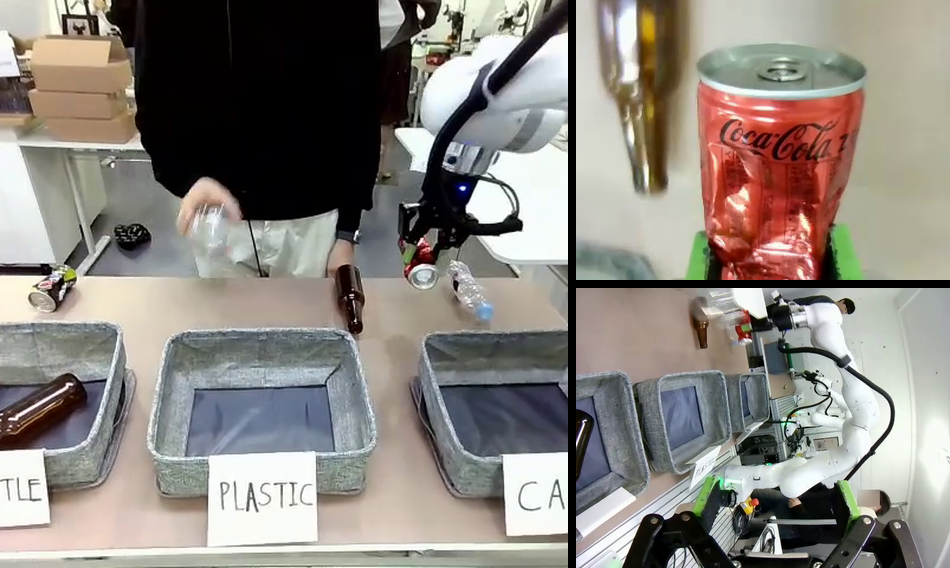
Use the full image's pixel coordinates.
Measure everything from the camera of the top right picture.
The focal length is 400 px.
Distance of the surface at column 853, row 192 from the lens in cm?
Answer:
29.3
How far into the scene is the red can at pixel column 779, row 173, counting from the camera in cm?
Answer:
11.3
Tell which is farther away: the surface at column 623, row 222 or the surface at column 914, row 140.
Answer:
surface at column 623, row 222
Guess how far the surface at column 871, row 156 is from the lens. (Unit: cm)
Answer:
27.8
